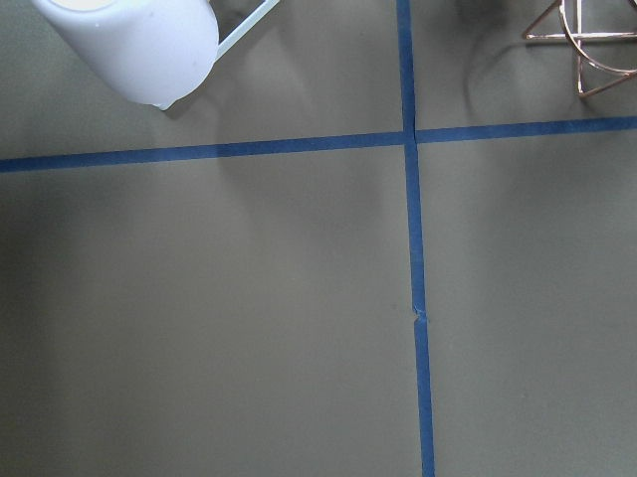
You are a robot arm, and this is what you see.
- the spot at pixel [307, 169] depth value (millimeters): 348
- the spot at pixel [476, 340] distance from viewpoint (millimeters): 354
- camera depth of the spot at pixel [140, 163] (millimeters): 350
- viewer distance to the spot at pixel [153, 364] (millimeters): 357
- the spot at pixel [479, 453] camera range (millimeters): 358
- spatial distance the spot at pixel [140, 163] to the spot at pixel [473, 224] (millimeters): 255
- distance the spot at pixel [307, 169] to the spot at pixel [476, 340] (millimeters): 183
